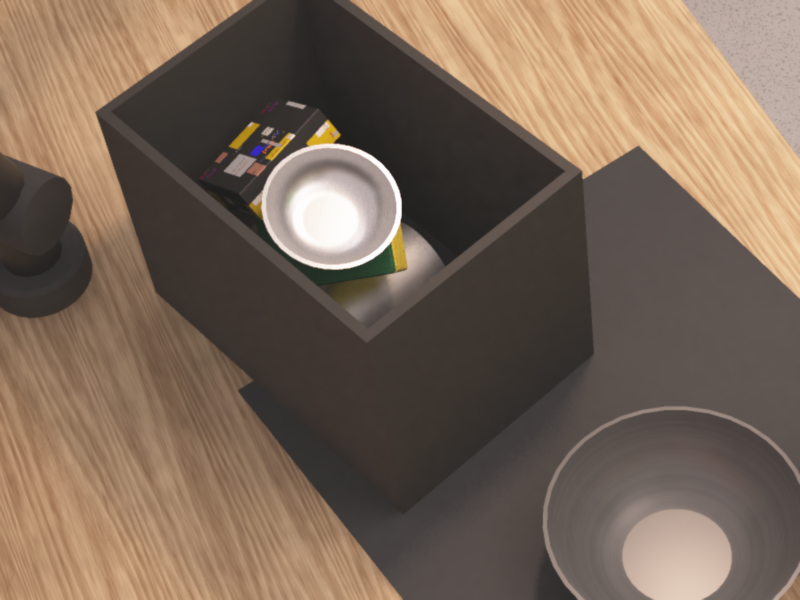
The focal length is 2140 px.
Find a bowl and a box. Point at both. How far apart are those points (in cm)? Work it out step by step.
Bowl: at (331, 206), depth: about 156.2 cm
Box: at (264, 153), depth: about 158.7 cm
Difference in the image plane: about 6.5 cm
Depth difference = 158.7 - 156.2 = 2.5 cm
Straight-line distance = sqrt(difference in the image plane^2 + depth difference^2) = sqrt(6.5^2 + 2.5^2) = 7.0 cm
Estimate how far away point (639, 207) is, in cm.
172.8
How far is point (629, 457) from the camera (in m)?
1.55
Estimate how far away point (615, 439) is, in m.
1.55
